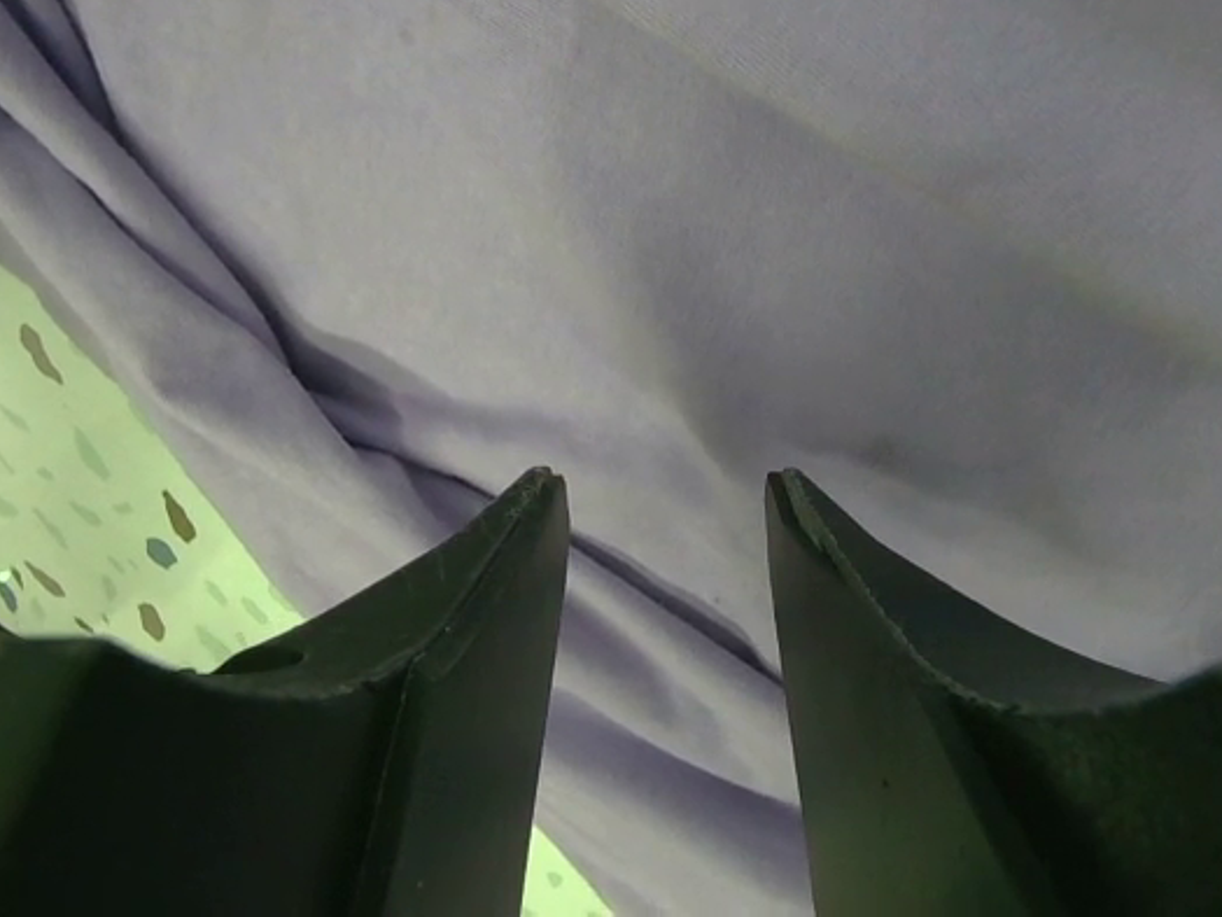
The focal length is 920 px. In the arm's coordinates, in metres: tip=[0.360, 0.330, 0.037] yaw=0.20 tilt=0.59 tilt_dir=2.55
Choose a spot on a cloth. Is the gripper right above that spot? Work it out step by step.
Cloth: at (910, 148)
Going straight down, the gripper lands at: (717, 417)
Offset right in the picture ≈ 0.030 m
Offset up in the picture ≈ 0.053 m
Picture right, in the arm's axes = (cos(yaw), sin(yaw)) = (cos(0.20), sin(0.20)) = (0.980, 0.199)
Picture up, in the arm's axes = (-sin(yaw), cos(yaw)) = (-0.199, 0.980)
Move = offset right · picture right + offset up · picture up = 0.030 · (0.980, 0.199) + 0.053 · (-0.199, 0.980) = (0.019, 0.058) m
Target = tip + move = (0.360, 0.330) + (0.019, 0.058) = (0.379, 0.388) m
Length of the move = √(0.019² + 0.058²) = 0.061 m
Lined up (within 0.02 m)? 0.061 ≥ 0.02, so no
